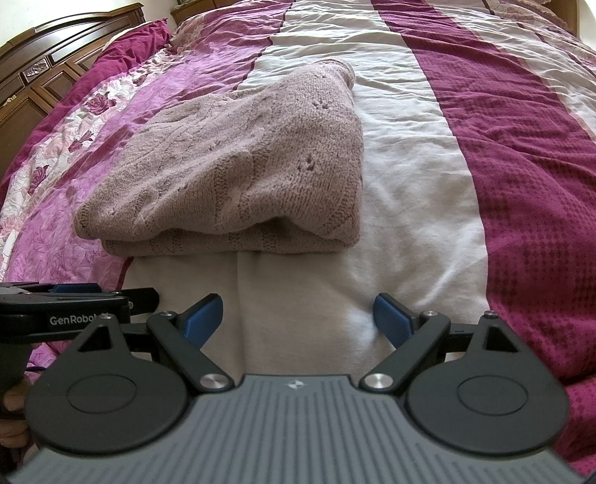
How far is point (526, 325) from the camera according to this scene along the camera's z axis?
4.44 inches

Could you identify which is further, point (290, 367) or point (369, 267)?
point (369, 267)

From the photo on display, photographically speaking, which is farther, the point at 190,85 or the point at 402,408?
the point at 190,85

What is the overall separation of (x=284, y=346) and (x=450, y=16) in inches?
32.27

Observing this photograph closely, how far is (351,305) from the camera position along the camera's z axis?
15.0cm

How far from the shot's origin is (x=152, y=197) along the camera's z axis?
0.582ft

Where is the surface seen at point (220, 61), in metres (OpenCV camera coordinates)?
(-0.197, -0.437, 0.596)

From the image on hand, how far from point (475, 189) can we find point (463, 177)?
0.013 meters

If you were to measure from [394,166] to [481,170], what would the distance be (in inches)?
2.67

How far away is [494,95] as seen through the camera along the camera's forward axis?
0.226 m

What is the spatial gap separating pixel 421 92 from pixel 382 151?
13.4cm

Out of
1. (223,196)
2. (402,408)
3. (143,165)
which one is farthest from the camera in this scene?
(143,165)

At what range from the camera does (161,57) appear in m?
0.960

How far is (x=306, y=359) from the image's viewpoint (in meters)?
0.138

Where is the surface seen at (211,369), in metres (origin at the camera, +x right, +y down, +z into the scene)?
(-0.020, 0.033, 0.058)

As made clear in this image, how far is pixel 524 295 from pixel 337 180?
13.2 cm

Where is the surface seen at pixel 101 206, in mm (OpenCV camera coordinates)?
(-153, -20, 177)

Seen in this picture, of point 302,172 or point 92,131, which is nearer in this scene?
point 302,172

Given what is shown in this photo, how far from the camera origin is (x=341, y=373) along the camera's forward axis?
129 mm

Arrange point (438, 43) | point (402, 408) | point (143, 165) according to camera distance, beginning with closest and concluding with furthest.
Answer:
point (402, 408), point (143, 165), point (438, 43)

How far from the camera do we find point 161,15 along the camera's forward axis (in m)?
1.620

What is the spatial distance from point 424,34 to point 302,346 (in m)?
0.570

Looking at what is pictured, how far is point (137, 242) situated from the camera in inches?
7.38
